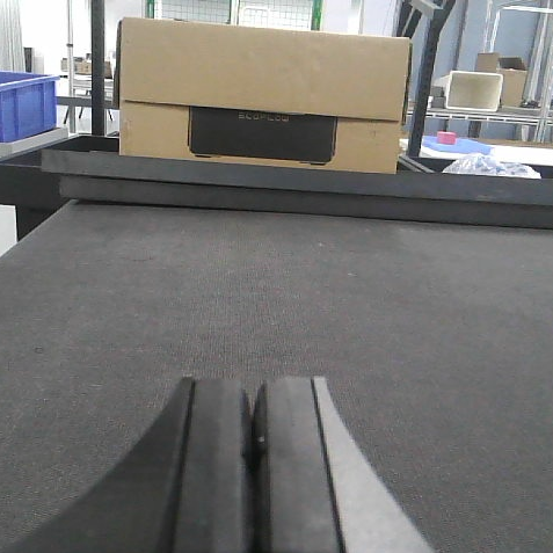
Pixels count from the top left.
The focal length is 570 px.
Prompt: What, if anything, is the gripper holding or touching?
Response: The gripper isn't holding anything.

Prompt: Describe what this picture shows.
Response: A dark, flat work surface stretches out in front of a gripper, with a brown cardboard box beyond its far edge and a blue bin, shelving and other items in the background.

Prompt: Check whether the width of the large cardboard box located at column 262, row 88 is under 9 centimeters. (Y/N)
Response: N

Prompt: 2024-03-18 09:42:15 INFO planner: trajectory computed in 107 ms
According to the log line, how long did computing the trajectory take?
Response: Computing the trajectory took 107 ms.

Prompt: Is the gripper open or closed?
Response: The gripper is closed, with its two fingers nearly together.

